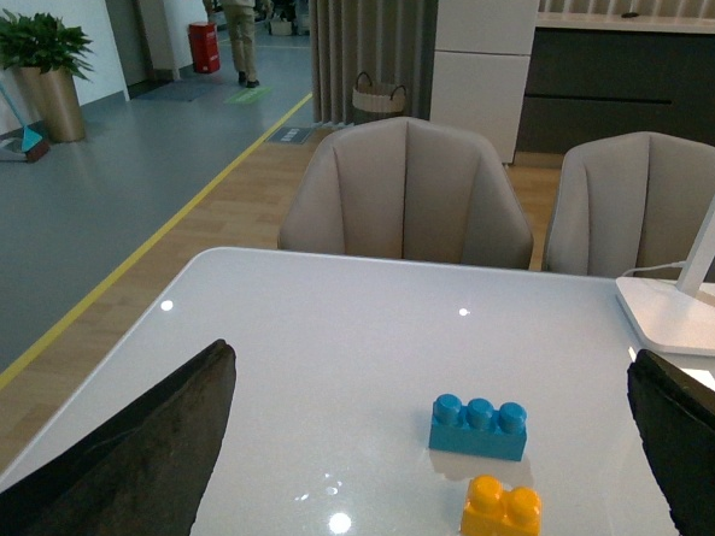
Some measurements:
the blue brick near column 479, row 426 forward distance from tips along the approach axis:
249 mm
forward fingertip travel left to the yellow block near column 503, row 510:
161 mm
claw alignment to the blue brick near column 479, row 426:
84 mm to the right, 310 mm down
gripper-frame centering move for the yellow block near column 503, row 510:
89 mm to the right, 308 mm down
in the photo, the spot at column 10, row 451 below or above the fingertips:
below
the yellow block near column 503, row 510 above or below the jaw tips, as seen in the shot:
below
